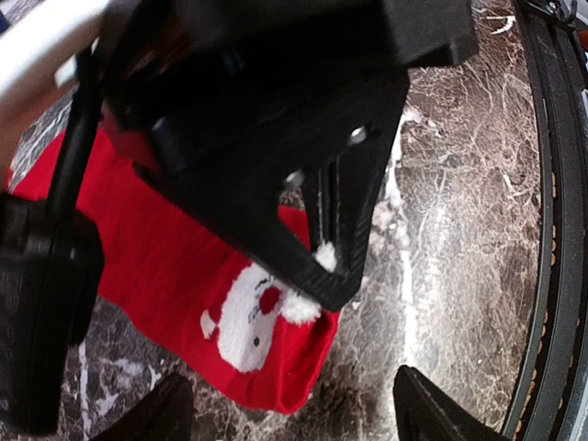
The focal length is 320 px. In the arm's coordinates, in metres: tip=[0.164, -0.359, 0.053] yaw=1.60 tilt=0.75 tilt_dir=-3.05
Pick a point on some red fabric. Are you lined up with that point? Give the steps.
Red fabric: pixel (170, 273)
Where the gripper would land if it went straight down: (294, 381)
Error right in the image ≈ -0.059 m
Error up in the image ≈ 0.044 m
Image right, in the arm's axes = (cos(yaw), sin(yaw)) = (cos(1.60), sin(1.60)) = (-0.029, 1.000)
Image up, in the arm's axes = (-sin(yaw), cos(yaw)) = (-1.000, -0.029)
Move = error right × image right + error up × image up = -0.059 × (-0.029, 1.000) + 0.044 × (-1.000, -0.029) = (-0.042, -0.060) m
Target = tip + move = (0.164, -0.359) + (-0.042, -0.060) = (0.122, -0.419) m
Distance to move = √((-0.042)² + (-0.060)²) = 0.073 m
Lined up (within 0.02 m)? 0.073 ≥ 0.02, so no
